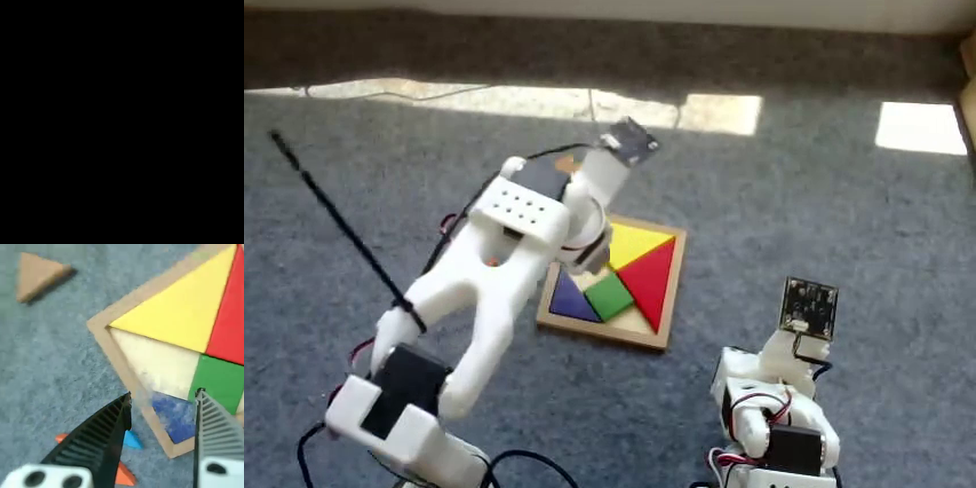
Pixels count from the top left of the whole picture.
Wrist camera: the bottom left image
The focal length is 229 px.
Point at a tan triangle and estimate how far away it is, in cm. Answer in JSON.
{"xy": [37, 274], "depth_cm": 15.8}
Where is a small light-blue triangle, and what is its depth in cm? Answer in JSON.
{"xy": [132, 439], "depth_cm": 18.1}
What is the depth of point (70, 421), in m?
0.193
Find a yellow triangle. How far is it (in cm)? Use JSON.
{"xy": [177, 310], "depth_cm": 15.3}
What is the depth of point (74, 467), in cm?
8.0
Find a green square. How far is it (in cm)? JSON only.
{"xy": [220, 381], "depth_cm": 16.2}
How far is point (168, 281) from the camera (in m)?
0.150
